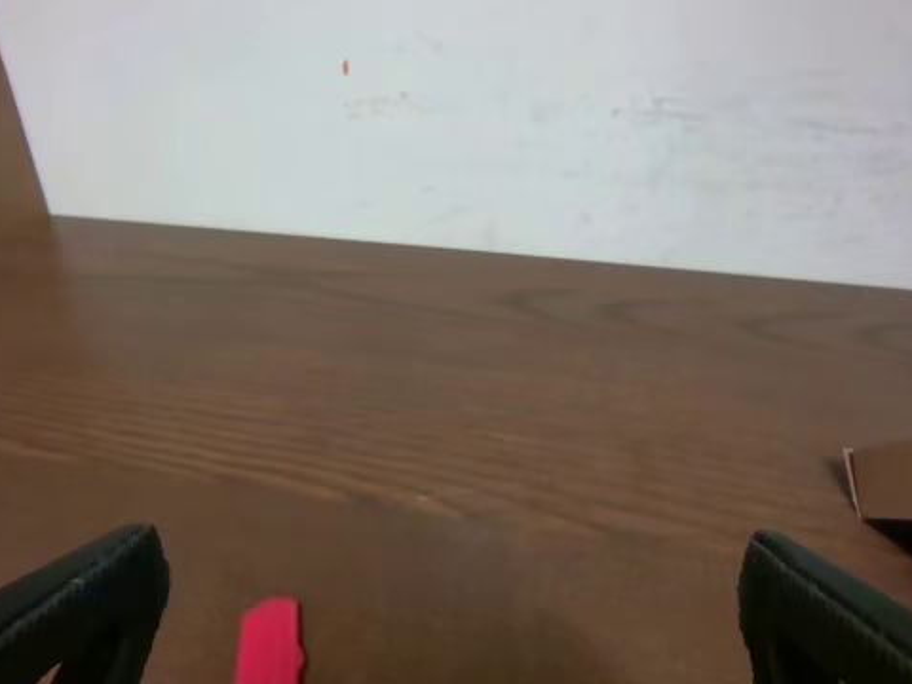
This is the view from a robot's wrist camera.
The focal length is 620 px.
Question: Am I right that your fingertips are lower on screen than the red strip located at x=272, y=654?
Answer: nope

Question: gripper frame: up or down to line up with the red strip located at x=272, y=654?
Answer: down

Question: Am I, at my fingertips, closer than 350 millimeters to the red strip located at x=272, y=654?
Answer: yep

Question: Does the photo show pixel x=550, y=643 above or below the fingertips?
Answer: below

